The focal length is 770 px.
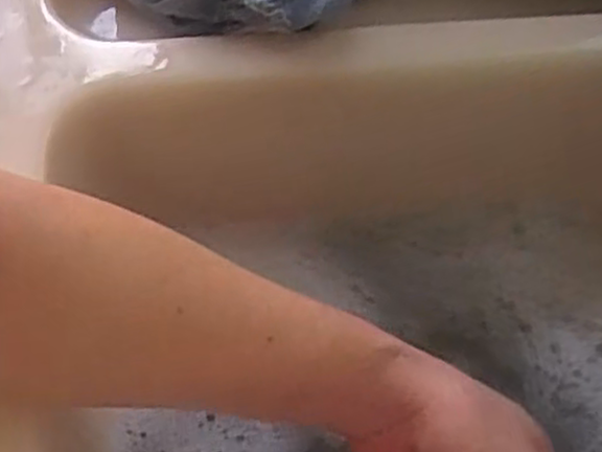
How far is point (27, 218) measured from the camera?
0.835 ft

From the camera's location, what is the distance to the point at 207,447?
0.414m

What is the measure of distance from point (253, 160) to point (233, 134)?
0.90 inches

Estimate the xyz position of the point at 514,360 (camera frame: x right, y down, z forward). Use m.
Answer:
(0.116, 0.074, 0.456)

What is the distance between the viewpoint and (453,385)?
13.56 inches

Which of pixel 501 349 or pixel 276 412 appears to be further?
pixel 501 349

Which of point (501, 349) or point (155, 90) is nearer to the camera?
point (155, 90)

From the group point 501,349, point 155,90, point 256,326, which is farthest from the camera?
point 501,349

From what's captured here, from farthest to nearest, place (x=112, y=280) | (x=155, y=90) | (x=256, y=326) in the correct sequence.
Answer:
(x=155, y=90)
(x=256, y=326)
(x=112, y=280)

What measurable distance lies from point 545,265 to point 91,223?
0.973ft

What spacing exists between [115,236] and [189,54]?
0.144 m

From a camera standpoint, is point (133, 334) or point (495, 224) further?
point (495, 224)

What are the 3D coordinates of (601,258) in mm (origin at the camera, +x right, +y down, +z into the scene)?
(170, 18, 475)

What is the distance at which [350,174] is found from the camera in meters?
0.458

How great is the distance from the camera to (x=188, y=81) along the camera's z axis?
0.385 meters

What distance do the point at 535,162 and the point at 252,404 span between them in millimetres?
239

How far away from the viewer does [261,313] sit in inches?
12.08

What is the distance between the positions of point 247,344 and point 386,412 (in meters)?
0.073

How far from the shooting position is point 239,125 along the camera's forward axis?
0.415 metres

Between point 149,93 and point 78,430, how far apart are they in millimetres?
176

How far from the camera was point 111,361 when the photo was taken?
0.924 feet

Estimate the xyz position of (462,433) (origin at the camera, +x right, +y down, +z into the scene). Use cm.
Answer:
(6.5, 8.5, 33.9)

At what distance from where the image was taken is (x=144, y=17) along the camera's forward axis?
39.5 cm
